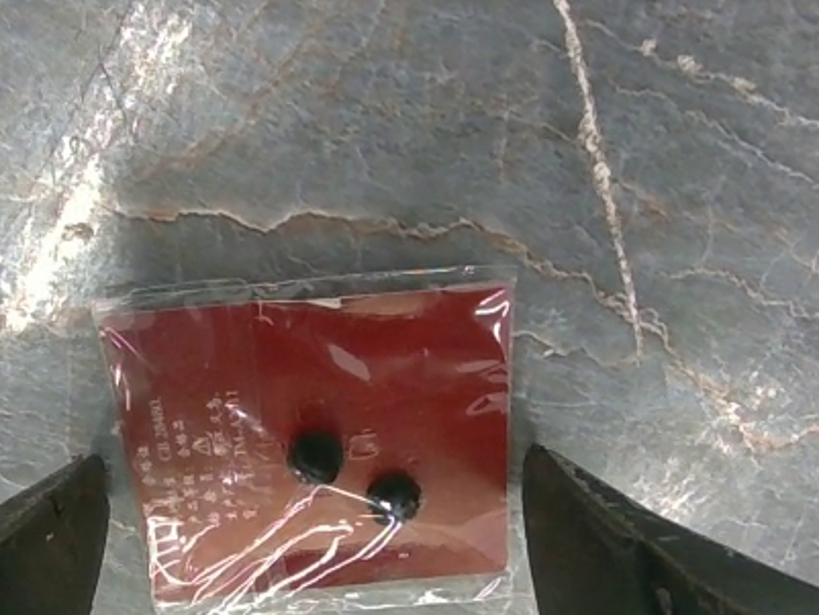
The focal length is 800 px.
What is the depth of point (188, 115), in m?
0.13
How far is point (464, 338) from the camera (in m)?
0.14
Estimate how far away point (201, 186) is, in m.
0.13
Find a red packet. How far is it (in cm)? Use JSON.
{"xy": [399, 372], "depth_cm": 14.2}
